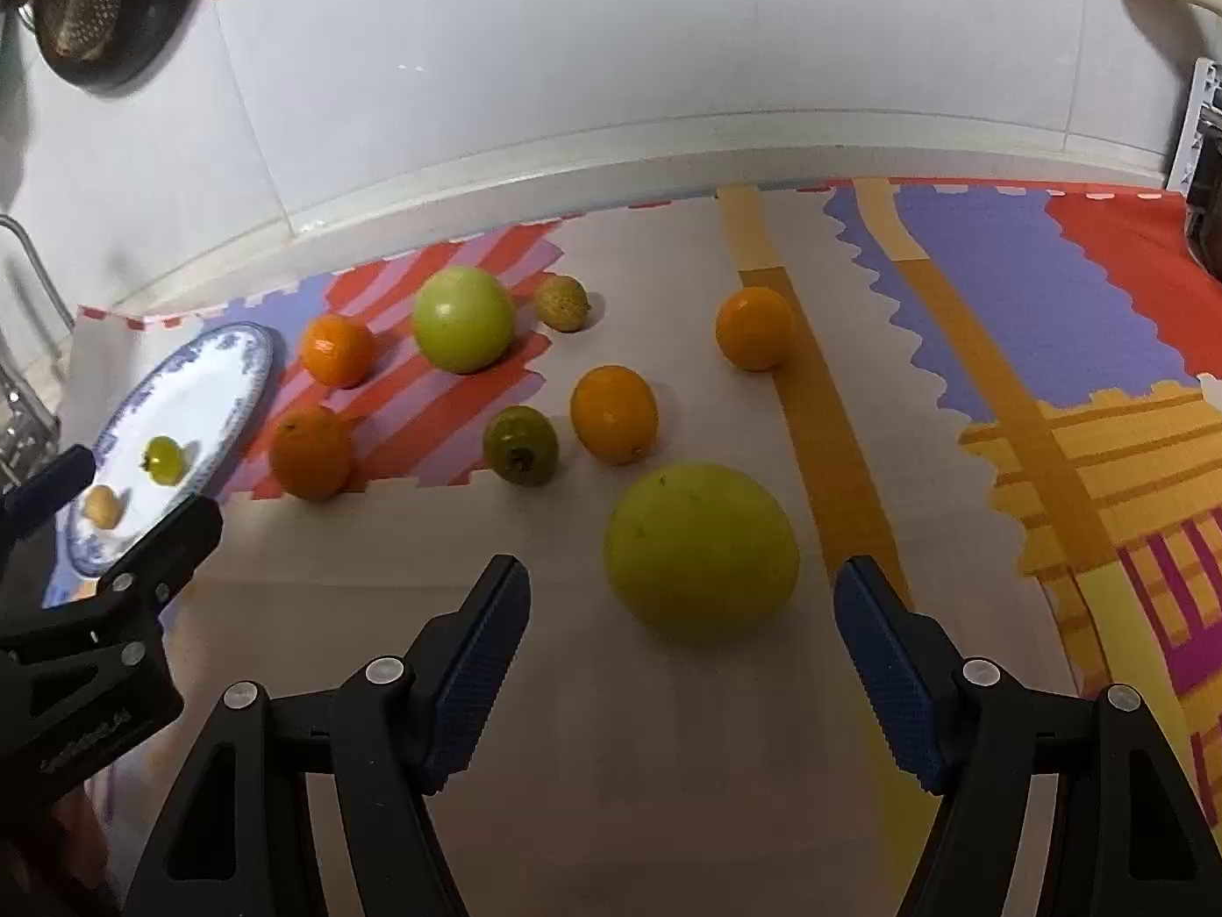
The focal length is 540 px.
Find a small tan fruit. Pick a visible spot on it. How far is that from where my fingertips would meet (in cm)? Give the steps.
Where the fingertips would meet: pixel (685, 566), depth ≈ 12.9 cm
Small tan fruit: pixel (560, 302), depth ≈ 24.1 cm
Forward = object depth - fingertip depth = 24.1 - 12.9 = 11.2 cm
Right of the fingertips ≈ -5.7 cm
Down from the fingertips ≈ -8.9 cm
Total distance = √(forward² + right² + down²) = √(11.2² + (-5.7)² + (-8.9)²) = 15.4 cm
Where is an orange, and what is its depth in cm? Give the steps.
Position in the image: (613, 414)
Edges: (602, 366), (625, 465)
Apparent size = √((625 - 602)² + (465 - 366)²) = 102 px
Real size ≈ 3.6 cm
Depth = focal length · real size / apparent size = 540 · 3.6 / 102 = 19.1 cm
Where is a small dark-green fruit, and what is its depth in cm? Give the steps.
Position in the image: (521, 447)
Edges: (521, 405), (521, 485)
Apparent size = 485 - 405 = 80 px
Real size ≈ 2.8 cm
Depth = focal length · real size / apparent size = 540 · 2.8 / 80 = 18.9 cm
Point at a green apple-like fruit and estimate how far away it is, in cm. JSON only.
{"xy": [461, 319], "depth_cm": 22.1}
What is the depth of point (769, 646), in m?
0.146
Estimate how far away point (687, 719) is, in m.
0.133
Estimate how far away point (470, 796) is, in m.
0.118
